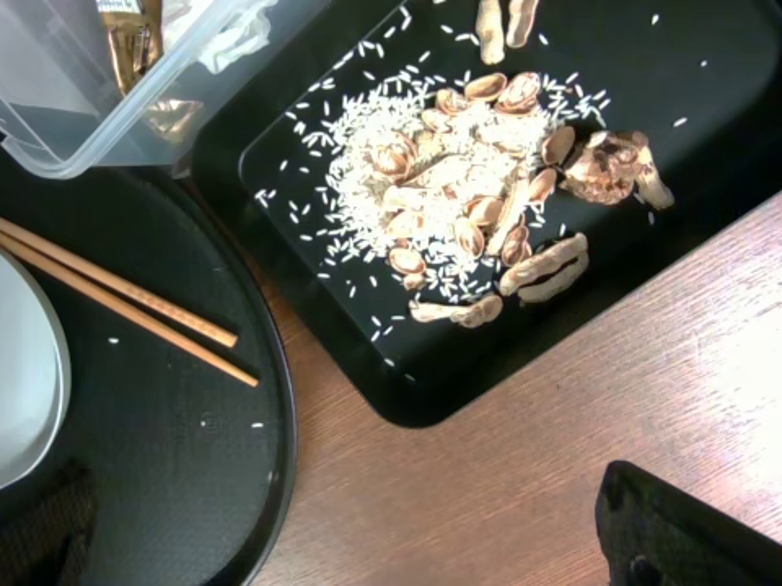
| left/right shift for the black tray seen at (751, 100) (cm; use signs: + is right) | +19.1 |
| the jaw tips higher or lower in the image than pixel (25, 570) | higher |
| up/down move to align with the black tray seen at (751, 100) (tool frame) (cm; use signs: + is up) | +5.1 |
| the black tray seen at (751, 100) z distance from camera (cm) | 24.6 |
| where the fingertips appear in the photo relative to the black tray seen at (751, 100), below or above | below |
